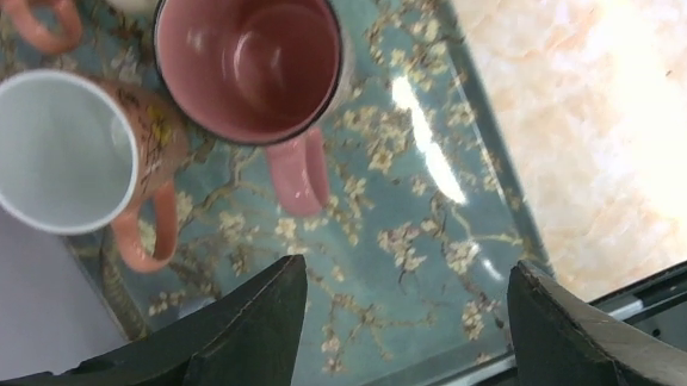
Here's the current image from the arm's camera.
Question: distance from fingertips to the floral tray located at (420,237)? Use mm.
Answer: 227 mm

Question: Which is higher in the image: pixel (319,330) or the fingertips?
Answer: the fingertips

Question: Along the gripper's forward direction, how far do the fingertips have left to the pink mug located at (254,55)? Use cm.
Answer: 21.5 cm

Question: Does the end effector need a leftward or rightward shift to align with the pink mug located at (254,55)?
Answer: left

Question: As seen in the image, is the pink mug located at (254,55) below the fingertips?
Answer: no

